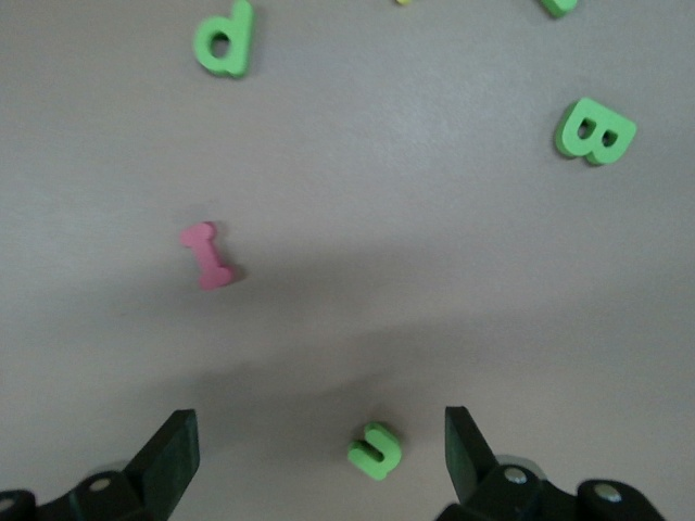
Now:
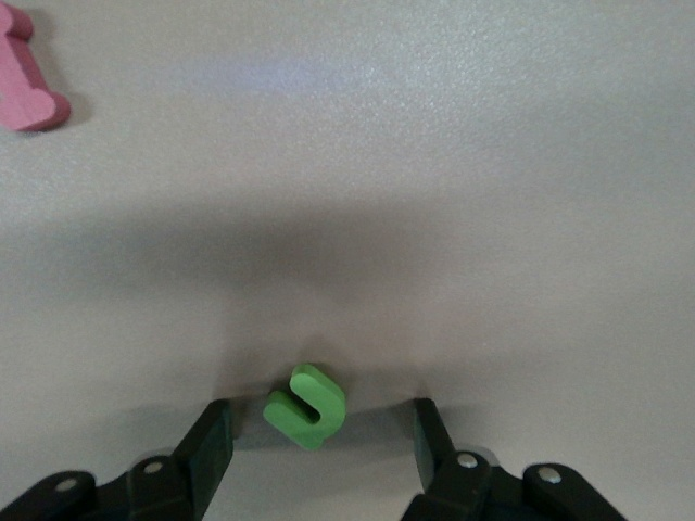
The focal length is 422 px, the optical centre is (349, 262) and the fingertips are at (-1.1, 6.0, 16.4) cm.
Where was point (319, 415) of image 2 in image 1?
[383, 456]
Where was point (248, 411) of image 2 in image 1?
[335, 455]
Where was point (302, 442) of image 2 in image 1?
[372, 474]
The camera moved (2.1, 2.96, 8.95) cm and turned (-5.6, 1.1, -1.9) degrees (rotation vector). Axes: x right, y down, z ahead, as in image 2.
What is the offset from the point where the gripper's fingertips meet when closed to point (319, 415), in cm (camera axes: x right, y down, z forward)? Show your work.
Same point in image 1: (383, 456)
Lens distortion: small
Corrected for the turn = (383, 456) rotated by (5.6, -1.1, 1.9) degrees = (368, 409)
Shift in x = 368 − 319 = 49 px
Pixels from centre = 368 − 349 = 19 px
Depth = (focal length × move right − pixels from centre × move ahead) ÷ shift = (422 × 2.1 − 19 × 8.95) ÷ 49 = (886.2 − 170.05) ÷ 49 = 716.15 ÷ 49 = 14.6 cm
Right of the camera = (x − centre x) × depth ÷ focal length = (319 − 349) × 14.6 ÷ 422 = -1.0 cm
Down from the camera = (y − centre y) × depth ÷ focal length = (415 − 262) × 14.6 ÷ 422 = 5.3 cm
From the fingertips = (right, down, depth) − fingertips = (-1.0, 5.3, 14.6) − (-1.1, 6.0, 16.4) = (0.1, -0.7, -1.8) cm
Between the fingers? yes
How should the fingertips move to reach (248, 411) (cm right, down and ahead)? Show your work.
Same point in image 1: (335, 455)
Lens distortion: small
Corrected for the turn = (335, 455) rotated by (5.6, -1.1, 1.9) degrees = (322, 407)
Shift in x = 322 − 248 = 74 px
Pixels from centre = 322 − 349 = -27 px
Depth = (focal length × move right − pixels from centre × move ahead) ÷ shift = (422 × 2.1 − (-27) × 8.95) ÷ 74 = (886.2 − (-241.65)) ÷ 74 = 1127.85 ÷ 74 = 15.2 cm
Right of the camera = (x − centre x) × depth ÷ focal length = (248 − 349) × 15.2 ÷ 422 = -3.6 cm
Down from the camera = (y − centre y) × depth ÷ focal length = (411 − 262) × 15.2 ÷ 422 = 5.4 cm
From the fingertips = (right, down, depth) − fingertips = (-3.6, 5.4, 15.2) − (-1.1, 6.0, 16.4) = (-2.5, -0.6, -1.2) cm
Between the fingers? maybe
